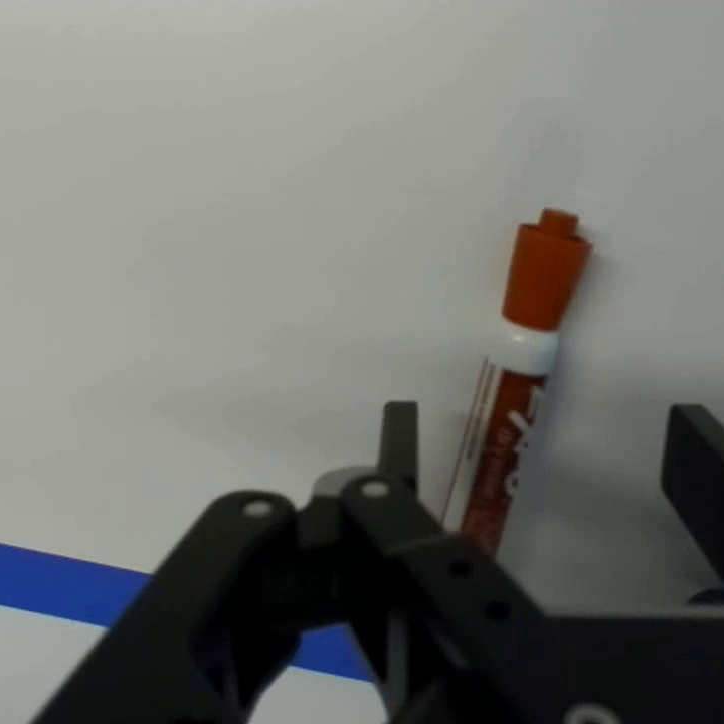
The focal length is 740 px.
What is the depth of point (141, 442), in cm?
22.0
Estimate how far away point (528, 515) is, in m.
0.217
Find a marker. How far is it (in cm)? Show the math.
Position in the image: (548, 257)
Edge pixels: (482, 369), (543, 388)
Apparent size = √((543 − 482)² + (388 − 369)²) = 64 px
True size ≈ 1.7 cm
Depth = focal length × true size ÷ apparent size = 740 × 1.7 ÷ 64 = 19.7 cm
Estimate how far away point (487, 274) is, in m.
0.196
